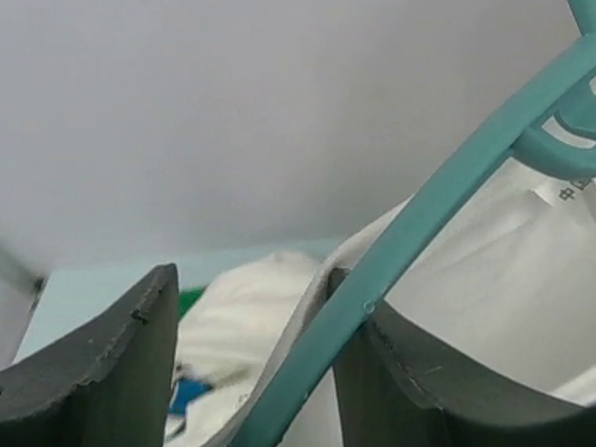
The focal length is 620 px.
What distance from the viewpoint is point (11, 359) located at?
0.918m

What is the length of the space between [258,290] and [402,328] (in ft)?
1.826

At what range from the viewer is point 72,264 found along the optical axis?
0.946 meters

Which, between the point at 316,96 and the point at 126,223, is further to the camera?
the point at 126,223

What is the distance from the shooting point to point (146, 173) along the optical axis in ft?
2.432

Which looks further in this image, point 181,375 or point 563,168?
point 181,375

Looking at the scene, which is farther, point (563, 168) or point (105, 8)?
point (105, 8)

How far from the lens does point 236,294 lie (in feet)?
2.165

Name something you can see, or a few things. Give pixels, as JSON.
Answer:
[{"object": "teal hanger", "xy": [486, 160]}, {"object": "small label", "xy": [568, 193]}]

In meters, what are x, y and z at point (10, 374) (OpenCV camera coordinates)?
(-0.040, 0.021, 0.084)

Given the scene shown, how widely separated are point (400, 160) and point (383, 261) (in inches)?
22.44

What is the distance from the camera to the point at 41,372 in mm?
83

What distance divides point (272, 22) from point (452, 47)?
6.35 inches

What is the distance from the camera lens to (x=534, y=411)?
0.224 ft

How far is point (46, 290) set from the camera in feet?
3.137

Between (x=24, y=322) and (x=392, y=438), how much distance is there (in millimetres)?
1012

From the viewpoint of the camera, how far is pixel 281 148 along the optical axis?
2.214 ft

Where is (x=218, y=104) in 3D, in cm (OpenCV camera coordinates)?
(-8.3, -12.5, 63.6)
